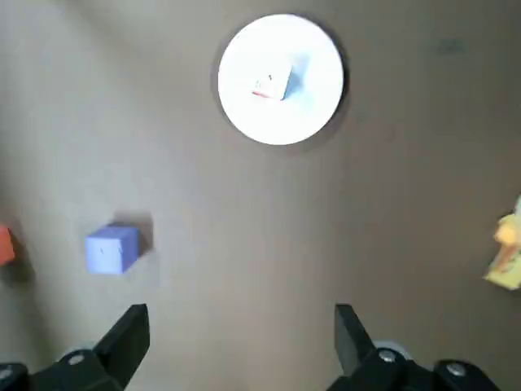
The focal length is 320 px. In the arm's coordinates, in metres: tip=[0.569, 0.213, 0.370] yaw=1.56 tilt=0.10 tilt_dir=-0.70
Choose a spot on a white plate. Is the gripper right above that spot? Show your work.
White plate: at (321, 110)
Where the gripper would land: (270, 187)
Offset right in the image: about 0.078 m
Offset up in the image: about 0.122 m
Image right, in the arm's axes = (cos(yaw), sin(yaw)) = (cos(1.56), sin(1.56)) = (0.011, 1.000)
Image up, in the arm's axes = (-sin(yaw), cos(yaw)) = (-1.000, 0.011)
Move = offset right * image right + offset up * image up = 0.078 * (0.011, 1.000) + 0.122 * (-1.000, 0.011) = (-0.121, 0.079) m
Target = tip + move = (0.569, 0.213) + (-0.121, 0.079) = (0.448, 0.292) m
Distance to move = sqrt((-0.121)^2 + 0.079^2) = 0.145 m
Lined up (within 0.02 m)? 0.145 >= 0.02, so no
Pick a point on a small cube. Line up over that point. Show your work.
Small cube: at (273, 79)
Where the gripper would land: (270, 187)
Offset right in the image: about 0.004 m
Offset up in the image: about 0.161 m
Image right, in the arm's axes = (cos(yaw), sin(yaw)) = (cos(1.56), sin(1.56)) = (0.011, 1.000)
Image up, in the arm's axes = (-sin(yaw), cos(yaw)) = (-1.000, 0.011)
Move = offset right * image right + offset up * image up = 0.004 * (0.011, 1.000) + 0.161 * (-1.000, 0.011) = (-0.161, 0.006) m
Target = tip + move = (0.569, 0.213) + (-0.161, 0.006) = (0.408, 0.219) m
Distance to move = sqrt((-0.161)^2 + 0.006^2) = 0.161 m
Lined up already (within 0.02 m)? 0.161 >= 0.02, so no
